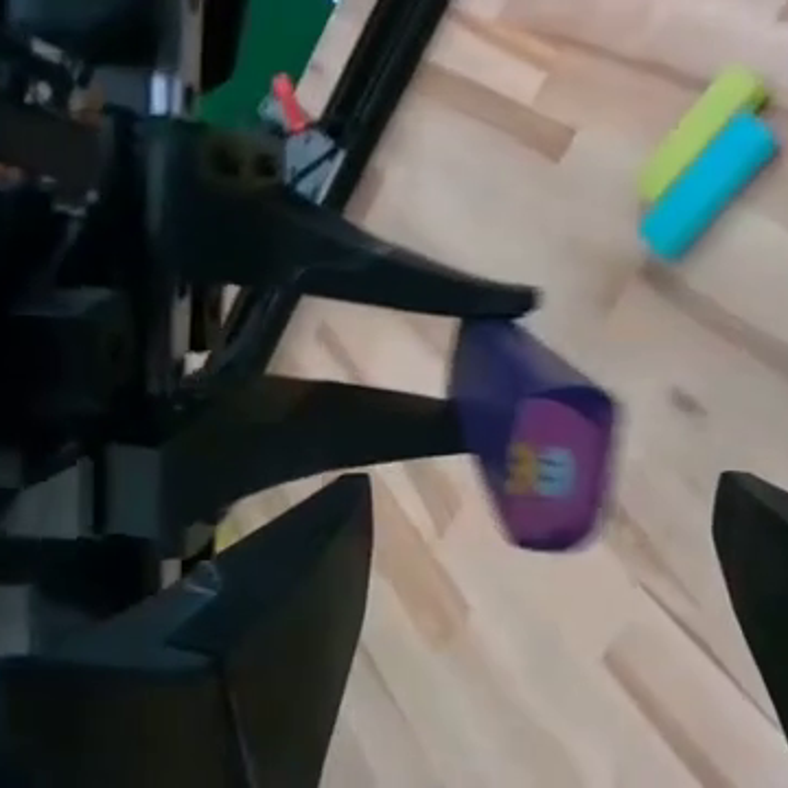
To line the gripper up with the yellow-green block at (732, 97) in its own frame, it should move 10.6 cm right and 6.7 cm up.
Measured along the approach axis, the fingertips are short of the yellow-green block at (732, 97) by 27.9 cm.
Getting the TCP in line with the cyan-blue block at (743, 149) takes 10.7 cm right and 4.3 cm up.
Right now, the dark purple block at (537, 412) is 1.9 cm from the gripper tips.
